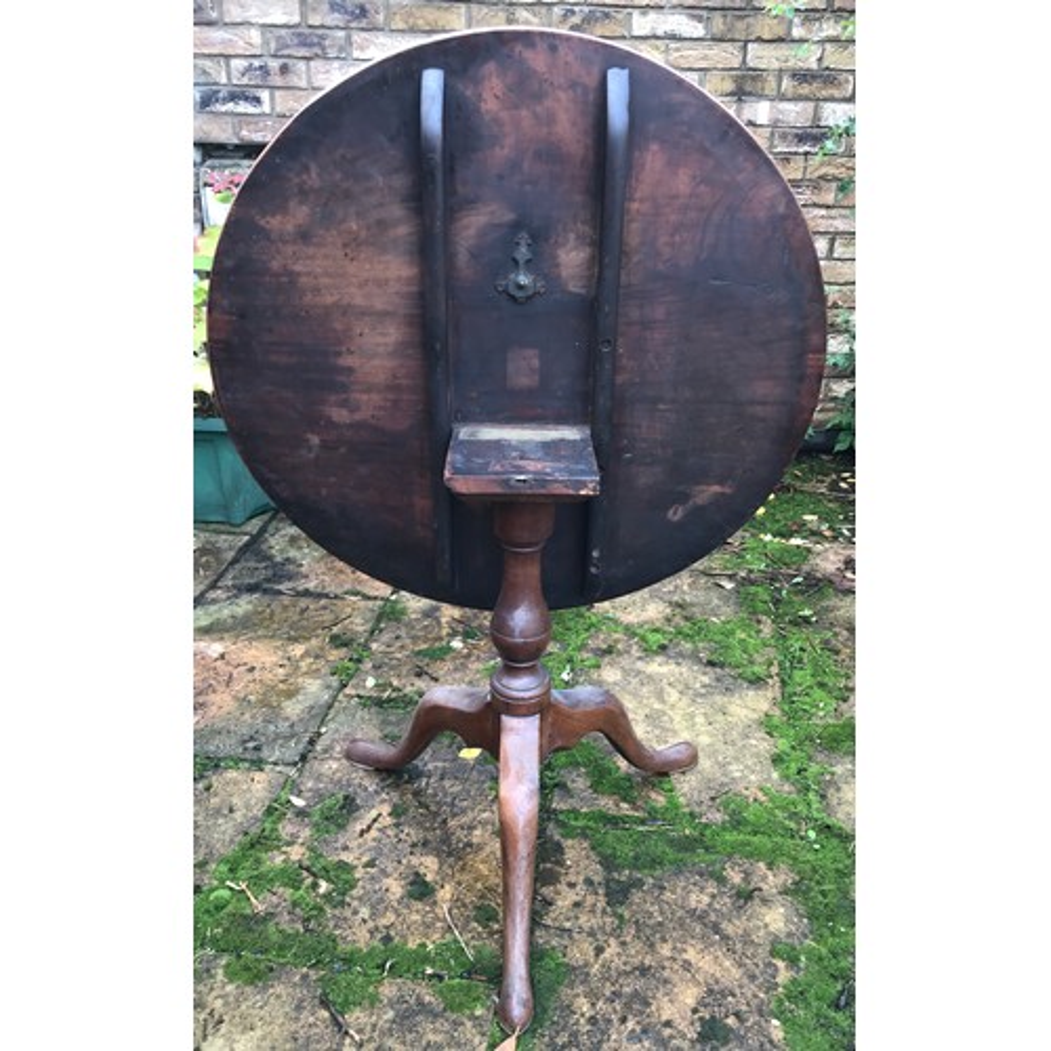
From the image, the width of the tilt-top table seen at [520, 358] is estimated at 0.7 meters.
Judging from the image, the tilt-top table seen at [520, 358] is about 1.1 meters long.
